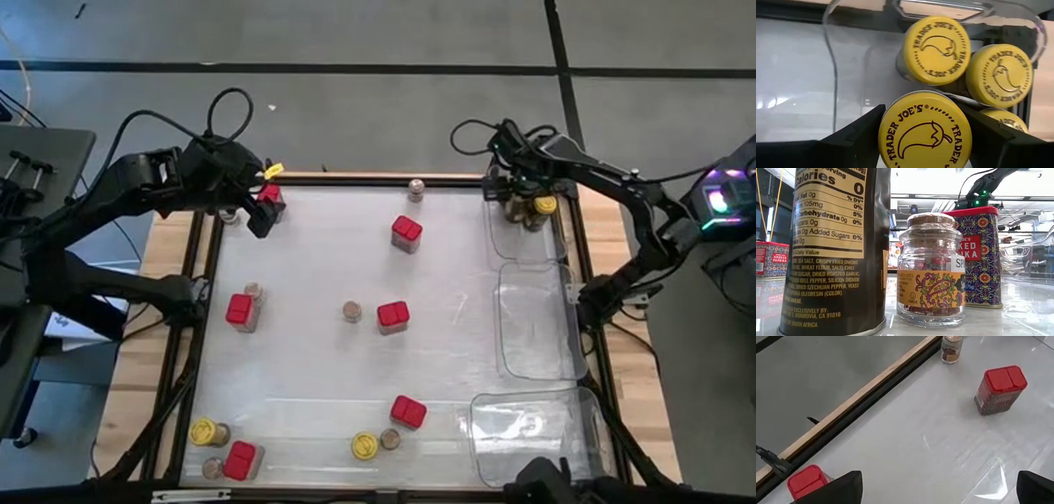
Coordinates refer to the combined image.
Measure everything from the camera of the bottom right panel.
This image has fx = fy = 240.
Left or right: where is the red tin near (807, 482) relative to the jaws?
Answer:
left
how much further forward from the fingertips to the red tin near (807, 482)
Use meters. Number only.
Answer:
0.20
